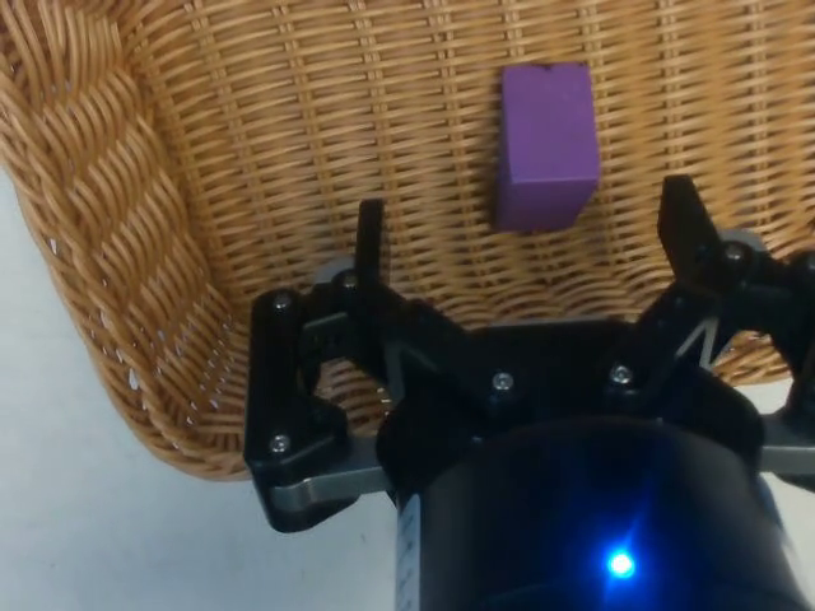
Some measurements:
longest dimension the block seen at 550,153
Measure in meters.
0.058 m.
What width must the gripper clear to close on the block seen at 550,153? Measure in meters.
0.031 m.
